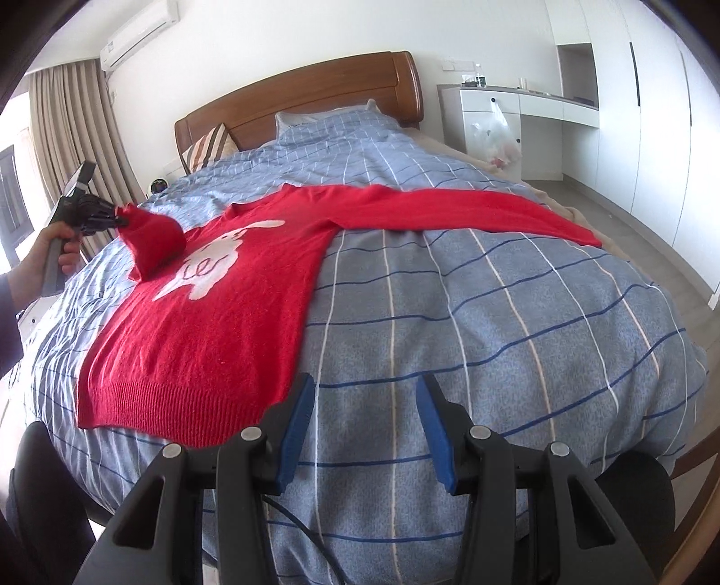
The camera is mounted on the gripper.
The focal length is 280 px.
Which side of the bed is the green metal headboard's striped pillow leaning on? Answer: The headboard is not green metal but brown and wooden, and the striped pillow is on the left.
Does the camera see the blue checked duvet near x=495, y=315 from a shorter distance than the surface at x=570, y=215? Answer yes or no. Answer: yes
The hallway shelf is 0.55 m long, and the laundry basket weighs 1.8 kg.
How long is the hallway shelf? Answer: The hallway shelf is 0.55 m long.
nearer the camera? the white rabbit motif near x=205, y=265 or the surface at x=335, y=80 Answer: The white rabbit motif near x=205, y=265 is in front.
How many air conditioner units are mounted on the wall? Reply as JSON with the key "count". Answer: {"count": 1}
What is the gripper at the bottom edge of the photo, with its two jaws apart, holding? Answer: Nothing, it is open
